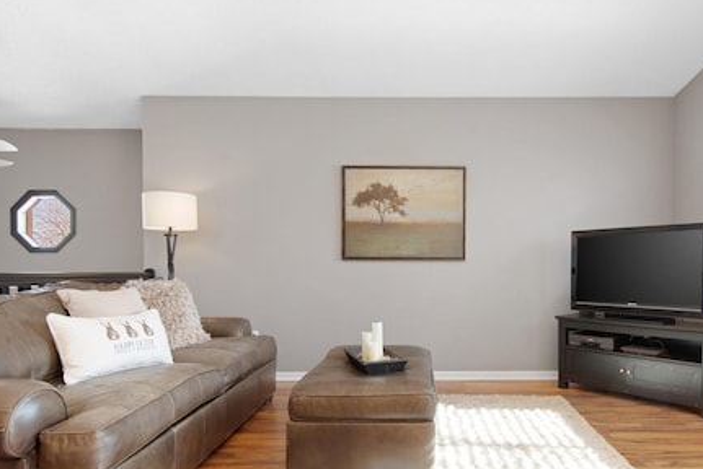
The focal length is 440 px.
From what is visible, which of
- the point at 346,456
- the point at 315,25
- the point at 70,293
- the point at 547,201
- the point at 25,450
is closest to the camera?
the point at 25,450

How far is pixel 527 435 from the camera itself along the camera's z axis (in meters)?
2.25

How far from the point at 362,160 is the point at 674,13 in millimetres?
2386

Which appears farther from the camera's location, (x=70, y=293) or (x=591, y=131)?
(x=591, y=131)

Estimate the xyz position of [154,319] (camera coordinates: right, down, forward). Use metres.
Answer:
(-1.02, 0.46, 2.45)

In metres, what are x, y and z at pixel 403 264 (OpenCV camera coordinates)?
(0.47, 0.27, 3.73)

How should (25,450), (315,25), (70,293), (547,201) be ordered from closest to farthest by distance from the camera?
(25,450)
(70,293)
(315,25)
(547,201)

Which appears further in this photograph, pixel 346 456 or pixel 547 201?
pixel 547 201

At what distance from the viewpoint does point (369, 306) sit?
12.2ft

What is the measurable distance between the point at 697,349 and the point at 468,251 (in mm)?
1812

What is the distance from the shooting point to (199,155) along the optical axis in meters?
4.00

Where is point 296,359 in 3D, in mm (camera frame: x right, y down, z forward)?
(-451, 1080, 3775)

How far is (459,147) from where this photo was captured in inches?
148

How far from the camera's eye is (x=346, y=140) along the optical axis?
3872 millimetres

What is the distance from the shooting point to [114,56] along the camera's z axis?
139 inches

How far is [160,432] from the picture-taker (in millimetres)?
1742

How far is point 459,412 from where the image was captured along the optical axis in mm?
2680

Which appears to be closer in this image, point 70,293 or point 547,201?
point 70,293

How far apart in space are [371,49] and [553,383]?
2.95 metres

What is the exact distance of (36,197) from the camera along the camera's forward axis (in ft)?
16.6

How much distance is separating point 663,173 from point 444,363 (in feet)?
8.18

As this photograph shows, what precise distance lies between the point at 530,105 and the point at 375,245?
5.87 ft

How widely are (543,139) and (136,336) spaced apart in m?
3.32
